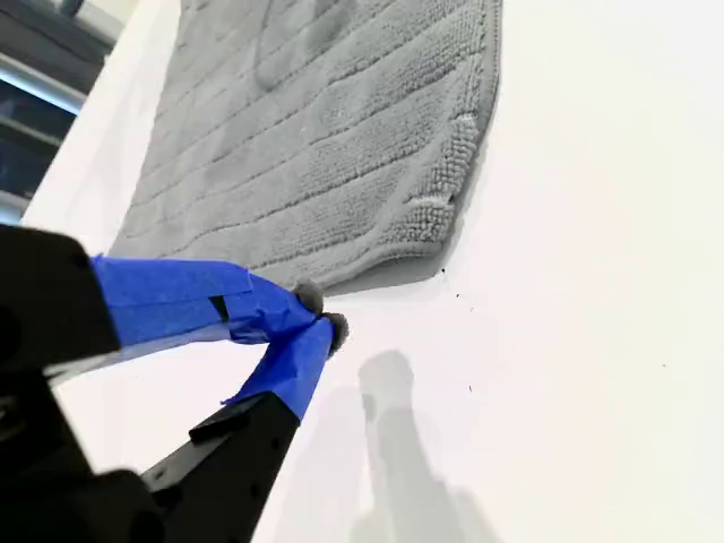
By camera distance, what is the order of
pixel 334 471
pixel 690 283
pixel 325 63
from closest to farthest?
1. pixel 690 283
2. pixel 334 471
3. pixel 325 63

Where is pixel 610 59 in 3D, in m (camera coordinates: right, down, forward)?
(0.065, -0.057, 0.137)

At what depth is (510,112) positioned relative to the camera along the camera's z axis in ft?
0.51

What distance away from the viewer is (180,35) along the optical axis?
463 mm

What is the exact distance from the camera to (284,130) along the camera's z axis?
0.26 meters

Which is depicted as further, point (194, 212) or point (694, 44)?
point (194, 212)

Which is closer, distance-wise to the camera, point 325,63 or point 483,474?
point 483,474

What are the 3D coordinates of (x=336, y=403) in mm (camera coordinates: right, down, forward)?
(-10, 44, 172)

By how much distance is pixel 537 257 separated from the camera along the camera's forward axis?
135 millimetres

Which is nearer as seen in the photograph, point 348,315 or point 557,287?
point 557,287

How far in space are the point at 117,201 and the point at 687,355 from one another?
45.6 centimetres

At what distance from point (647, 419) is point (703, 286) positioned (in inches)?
1.17

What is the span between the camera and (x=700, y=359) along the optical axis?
0.10 meters

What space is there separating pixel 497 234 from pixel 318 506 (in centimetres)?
10.1

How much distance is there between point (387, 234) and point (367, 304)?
0.091 feet

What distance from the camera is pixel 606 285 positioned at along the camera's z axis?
0.12 metres

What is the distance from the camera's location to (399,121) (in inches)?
7.34

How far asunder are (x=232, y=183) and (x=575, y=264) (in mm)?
204

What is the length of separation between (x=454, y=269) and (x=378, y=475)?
65 mm

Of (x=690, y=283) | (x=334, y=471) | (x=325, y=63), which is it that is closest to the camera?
(x=690, y=283)

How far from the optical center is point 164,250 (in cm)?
32.5

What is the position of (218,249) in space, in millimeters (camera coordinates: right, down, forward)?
(-77, -11, 267)

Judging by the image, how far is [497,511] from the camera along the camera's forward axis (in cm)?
12.2
